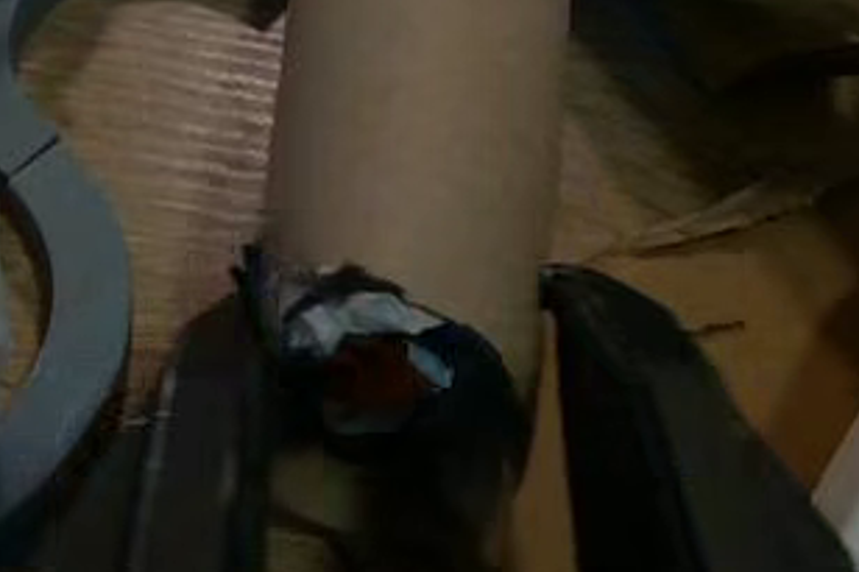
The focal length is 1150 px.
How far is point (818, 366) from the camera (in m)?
0.130
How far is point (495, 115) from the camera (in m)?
0.106
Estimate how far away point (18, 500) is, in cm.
10.8
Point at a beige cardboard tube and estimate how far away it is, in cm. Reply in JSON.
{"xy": [414, 171], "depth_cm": 10.1}
